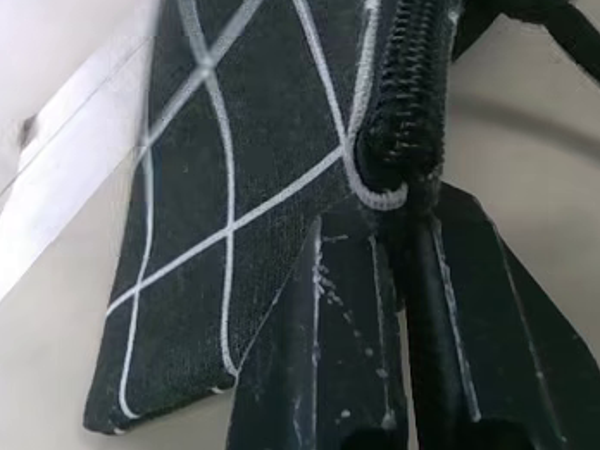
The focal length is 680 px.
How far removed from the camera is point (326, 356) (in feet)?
0.206

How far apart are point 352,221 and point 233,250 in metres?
0.064

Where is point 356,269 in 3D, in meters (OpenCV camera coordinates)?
(0.006, 0.005, 0.071)

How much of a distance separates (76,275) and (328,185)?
0.318 ft

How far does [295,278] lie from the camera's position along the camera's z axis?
0.072 meters

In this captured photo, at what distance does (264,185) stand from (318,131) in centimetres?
1.9

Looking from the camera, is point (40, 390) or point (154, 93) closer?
point (40, 390)

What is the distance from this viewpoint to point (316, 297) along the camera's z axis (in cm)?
6.8

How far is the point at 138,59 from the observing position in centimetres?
22.8

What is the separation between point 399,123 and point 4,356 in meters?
0.144

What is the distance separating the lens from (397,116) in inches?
2.93

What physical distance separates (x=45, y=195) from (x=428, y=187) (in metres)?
0.164

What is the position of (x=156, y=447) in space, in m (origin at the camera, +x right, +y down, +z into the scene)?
(-0.029, 0.045, 0.143)

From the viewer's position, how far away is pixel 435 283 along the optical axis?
0.227ft

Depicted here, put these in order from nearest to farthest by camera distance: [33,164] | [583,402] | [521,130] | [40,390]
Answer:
[583,402]
[521,130]
[40,390]
[33,164]

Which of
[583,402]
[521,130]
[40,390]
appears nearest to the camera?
[583,402]

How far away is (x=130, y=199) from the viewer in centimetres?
19.0

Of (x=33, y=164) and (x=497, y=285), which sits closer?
(x=497, y=285)

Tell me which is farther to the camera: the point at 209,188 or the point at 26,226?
the point at 26,226

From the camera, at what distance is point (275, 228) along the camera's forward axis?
0.127 metres

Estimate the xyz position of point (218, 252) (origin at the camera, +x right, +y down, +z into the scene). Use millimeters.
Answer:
(-17, 6, 143)

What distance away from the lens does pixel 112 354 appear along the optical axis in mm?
160

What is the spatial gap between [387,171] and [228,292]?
68 millimetres
